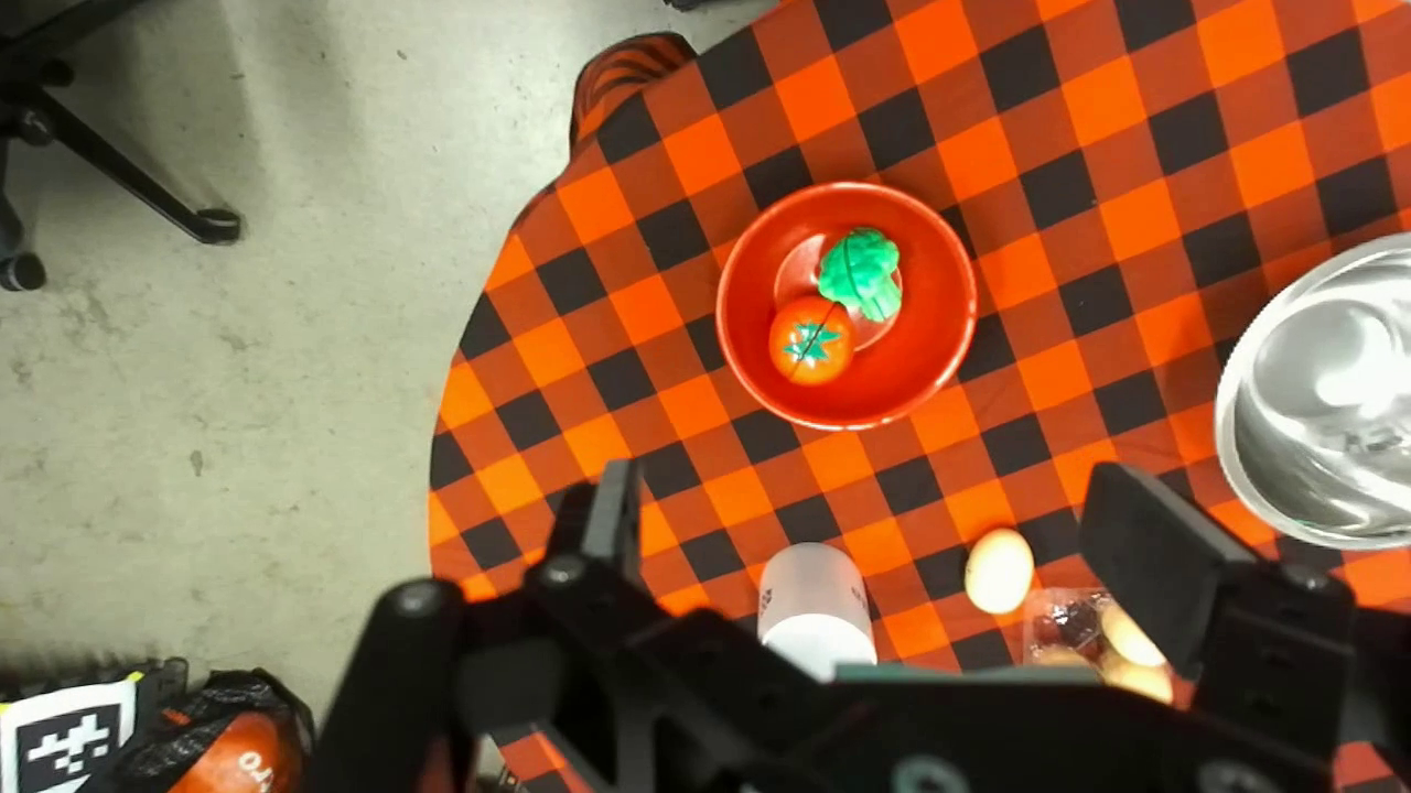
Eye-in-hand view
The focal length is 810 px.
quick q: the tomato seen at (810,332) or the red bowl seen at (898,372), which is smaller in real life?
The tomato.
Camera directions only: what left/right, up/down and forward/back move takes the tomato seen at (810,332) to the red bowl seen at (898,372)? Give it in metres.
Right: 0.061 m; down: 0.028 m; back: 0.000 m.
